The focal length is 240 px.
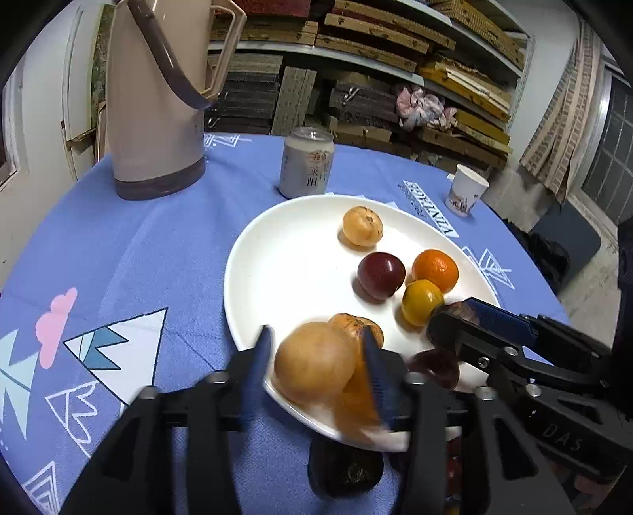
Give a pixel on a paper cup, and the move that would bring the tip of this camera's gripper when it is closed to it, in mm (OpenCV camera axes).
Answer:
(466, 194), offset (274, -174, 243)

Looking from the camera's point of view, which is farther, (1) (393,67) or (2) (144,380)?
(1) (393,67)

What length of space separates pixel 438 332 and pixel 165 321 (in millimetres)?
190

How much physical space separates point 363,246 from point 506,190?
166.1 cm

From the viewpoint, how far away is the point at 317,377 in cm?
9.1

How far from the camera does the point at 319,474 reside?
0.328 feet

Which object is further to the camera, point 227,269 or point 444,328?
point 227,269

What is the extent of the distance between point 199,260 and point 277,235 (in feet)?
0.256

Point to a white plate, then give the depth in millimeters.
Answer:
(276, 257), 212 millimeters

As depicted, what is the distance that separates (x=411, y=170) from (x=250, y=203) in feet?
1.329

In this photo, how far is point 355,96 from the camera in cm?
100.8

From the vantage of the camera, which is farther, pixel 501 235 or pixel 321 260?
pixel 501 235

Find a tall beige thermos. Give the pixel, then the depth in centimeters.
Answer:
(157,98), 18.2 centimeters

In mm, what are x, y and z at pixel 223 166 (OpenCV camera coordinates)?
(-153, -166, 348)

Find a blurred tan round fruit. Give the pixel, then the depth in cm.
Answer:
(314, 362), 9.2 cm

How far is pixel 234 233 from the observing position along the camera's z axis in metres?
0.244

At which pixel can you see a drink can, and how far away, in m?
[307,163], 0.270 m

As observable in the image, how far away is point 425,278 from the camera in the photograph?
206mm

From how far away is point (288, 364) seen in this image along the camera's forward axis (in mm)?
94

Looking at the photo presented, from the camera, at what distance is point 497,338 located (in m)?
0.086

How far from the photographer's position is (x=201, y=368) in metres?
0.144

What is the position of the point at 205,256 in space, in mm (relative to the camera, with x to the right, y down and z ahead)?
(-107, -12, 215)
